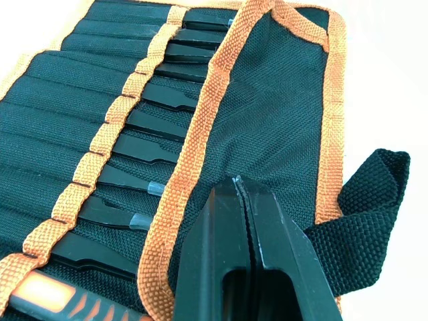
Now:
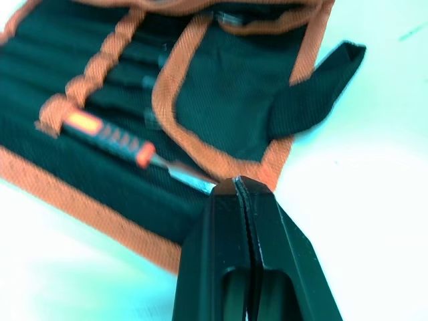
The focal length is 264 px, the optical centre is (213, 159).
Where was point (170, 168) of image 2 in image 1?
out of view
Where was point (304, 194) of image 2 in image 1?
out of view
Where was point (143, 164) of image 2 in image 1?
out of view
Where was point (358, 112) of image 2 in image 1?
[420, 243]
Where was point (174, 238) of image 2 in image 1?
out of view
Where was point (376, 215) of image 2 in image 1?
out of view
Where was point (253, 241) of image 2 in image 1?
on the gripper
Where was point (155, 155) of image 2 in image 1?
out of view
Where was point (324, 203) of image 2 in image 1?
out of view
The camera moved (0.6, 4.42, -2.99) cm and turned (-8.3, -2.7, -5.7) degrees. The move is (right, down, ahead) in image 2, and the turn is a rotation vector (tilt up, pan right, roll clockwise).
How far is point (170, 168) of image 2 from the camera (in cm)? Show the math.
Same point in image 1: out of view, so can't triangulate
Depth by eye ≈ 10.7 cm
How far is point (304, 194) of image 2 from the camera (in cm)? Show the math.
Same point in image 1: out of view, so can't triangulate
Depth by eye ≈ 10.6 cm
